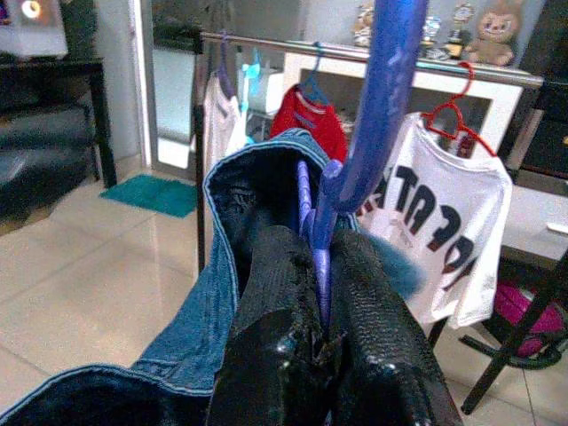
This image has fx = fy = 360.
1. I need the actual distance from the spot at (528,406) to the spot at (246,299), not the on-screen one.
around 123.8 cm
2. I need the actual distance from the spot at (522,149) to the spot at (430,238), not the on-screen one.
around 21.5 cm
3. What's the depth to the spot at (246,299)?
around 6.7 cm
